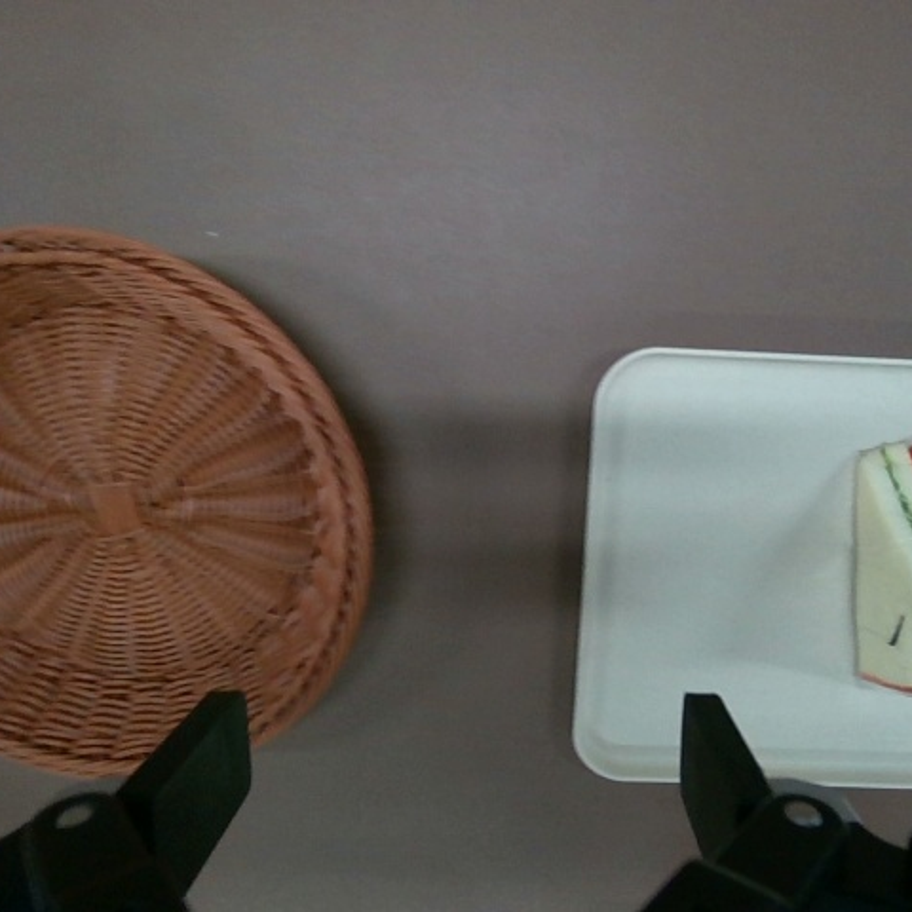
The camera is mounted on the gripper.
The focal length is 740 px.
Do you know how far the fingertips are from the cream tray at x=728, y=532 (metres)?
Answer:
around 0.295 m
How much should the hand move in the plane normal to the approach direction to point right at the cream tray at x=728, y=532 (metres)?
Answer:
right: 0.131 m, down: 0.030 m
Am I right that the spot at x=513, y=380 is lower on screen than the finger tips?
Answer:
nope
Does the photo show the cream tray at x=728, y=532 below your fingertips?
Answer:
nope
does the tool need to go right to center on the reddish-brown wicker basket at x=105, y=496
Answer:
nope
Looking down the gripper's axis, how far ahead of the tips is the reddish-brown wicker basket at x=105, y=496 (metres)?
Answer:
around 0.248 m
